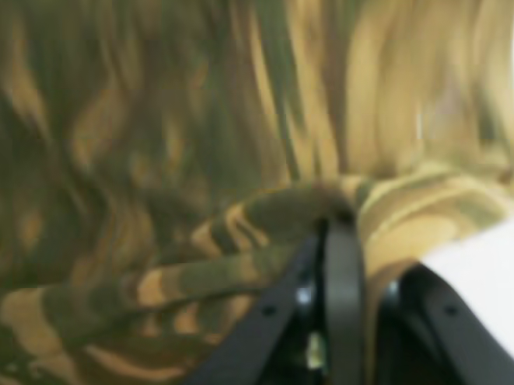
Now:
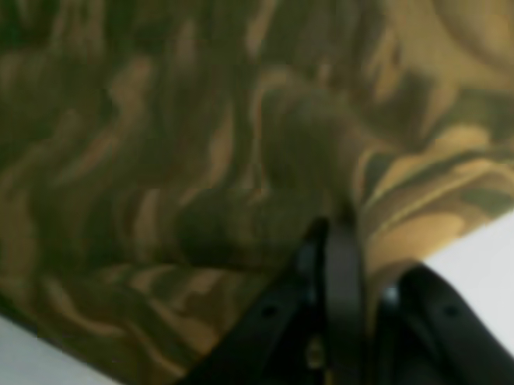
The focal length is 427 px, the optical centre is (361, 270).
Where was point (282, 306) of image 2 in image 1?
on the gripper
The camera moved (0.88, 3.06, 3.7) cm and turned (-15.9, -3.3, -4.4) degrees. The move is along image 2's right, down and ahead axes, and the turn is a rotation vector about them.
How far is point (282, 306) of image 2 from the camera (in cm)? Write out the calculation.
Same point in image 1: it moves with the camera, so can't triangulate
Depth ≈ 8.6 cm
